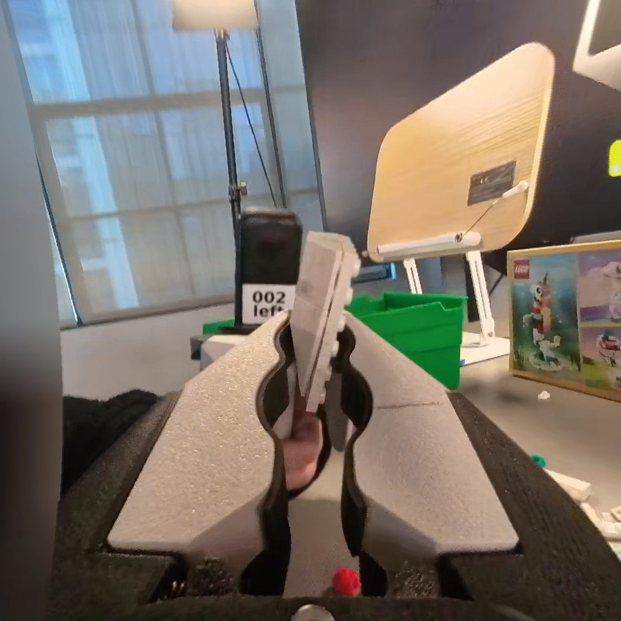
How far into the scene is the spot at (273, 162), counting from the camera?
3.0 m

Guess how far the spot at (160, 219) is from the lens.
2.9 m

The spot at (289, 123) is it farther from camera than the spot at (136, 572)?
yes

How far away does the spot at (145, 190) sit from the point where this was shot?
2.8 m

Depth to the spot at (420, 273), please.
3.1 m

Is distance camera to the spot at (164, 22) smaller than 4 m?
yes

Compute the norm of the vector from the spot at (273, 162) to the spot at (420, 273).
1.3 m

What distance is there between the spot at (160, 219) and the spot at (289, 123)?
1.1 m

